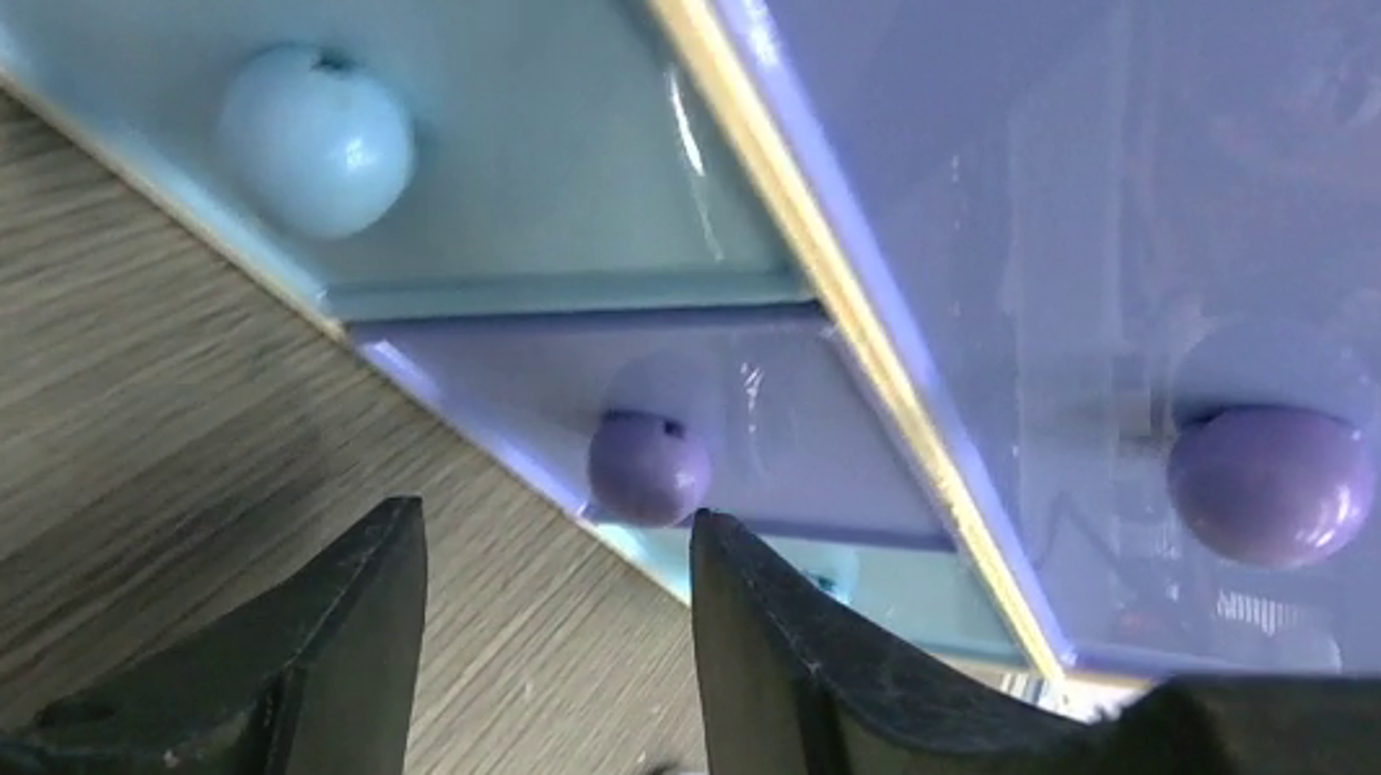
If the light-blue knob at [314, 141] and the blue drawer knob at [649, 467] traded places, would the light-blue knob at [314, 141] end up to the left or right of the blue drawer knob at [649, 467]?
Right.
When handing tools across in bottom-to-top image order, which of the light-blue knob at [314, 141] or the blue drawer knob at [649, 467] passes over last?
The light-blue knob.
